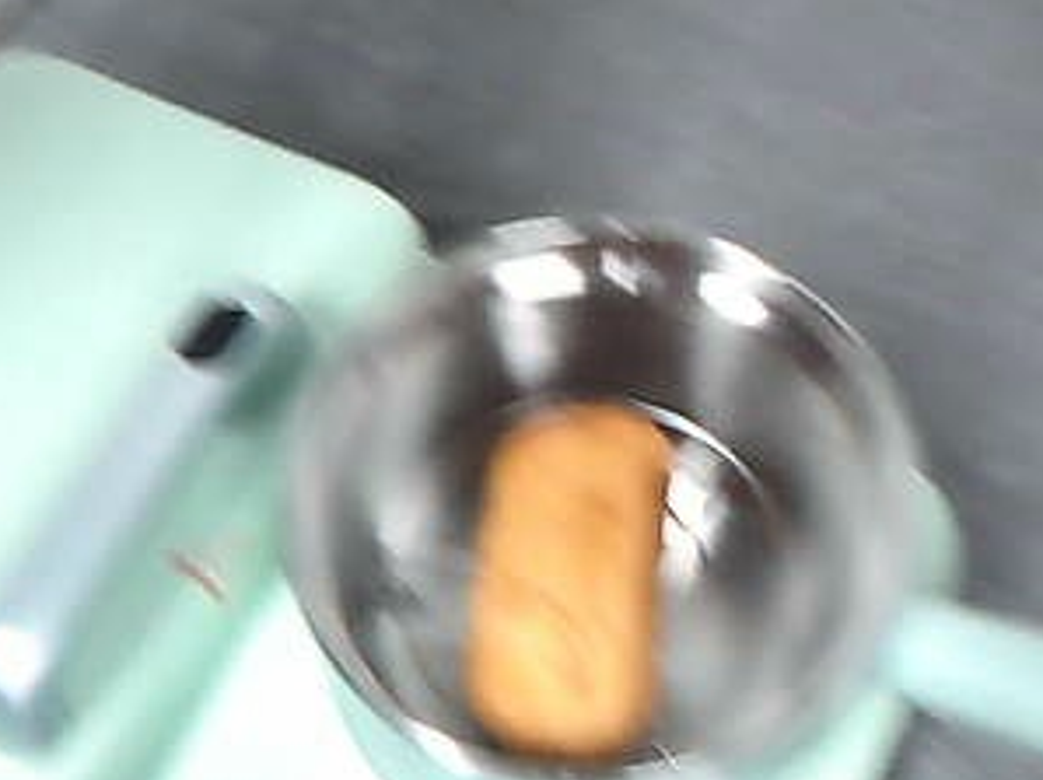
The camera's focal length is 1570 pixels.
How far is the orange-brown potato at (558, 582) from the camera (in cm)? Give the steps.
True size: about 4.7 cm
Endpoints: (469, 579), (661, 586)
Apparent size = sqrt((661 - 469)^2 + (586 - 579)^2) = 192 px
Depth = focal length * true size / apparent size = 1570 * 4.7 / 192 = 38.4 cm
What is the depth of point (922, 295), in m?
0.57
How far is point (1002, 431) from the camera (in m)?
0.55
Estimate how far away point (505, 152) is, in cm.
59.3
